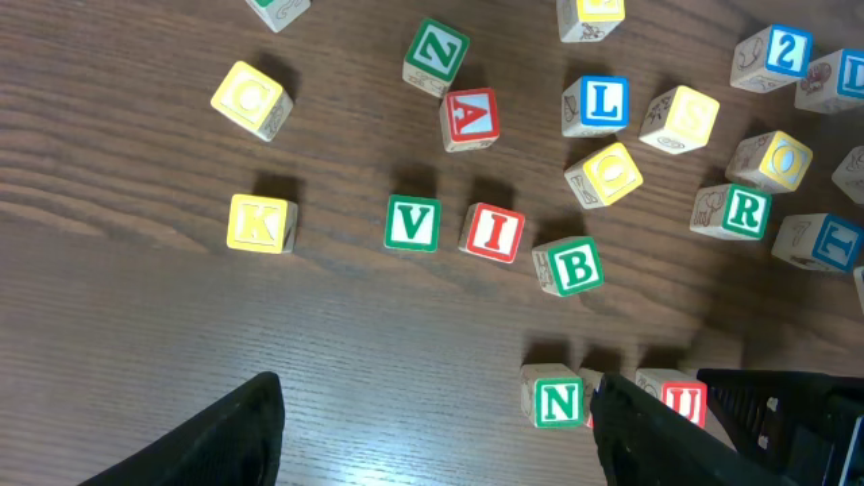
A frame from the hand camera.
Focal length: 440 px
What width must the gripper clear to close on the red-faced cube seen at (493, 227)? [metres] Digits only. -> 0.033
Quick check: width of the yellow-faced cube seen at (604, 177)? [metres] Digits only. -> 0.039
How far into the scene is the yellow-faced cube seen at (604, 177), counting from the camera? [metres] Digits only. -> 0.264
